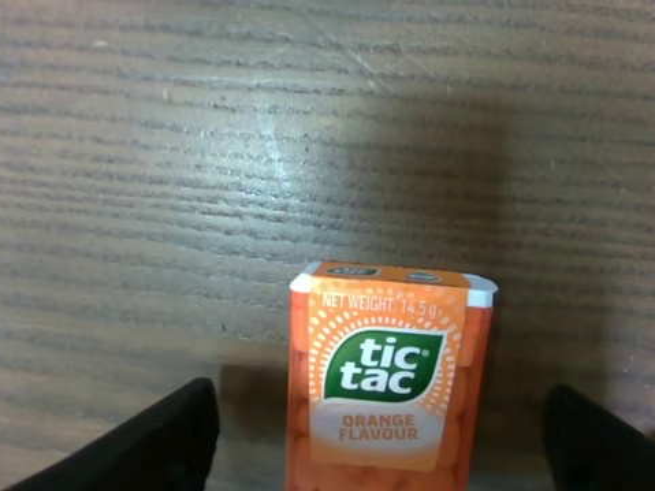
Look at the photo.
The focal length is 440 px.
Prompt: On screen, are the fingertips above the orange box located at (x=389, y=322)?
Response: no

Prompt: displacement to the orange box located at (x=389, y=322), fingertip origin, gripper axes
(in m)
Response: right: 0.003 meters, up: 0.026 meters and back: 0.003 meters

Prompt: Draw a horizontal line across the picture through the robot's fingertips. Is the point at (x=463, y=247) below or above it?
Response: above

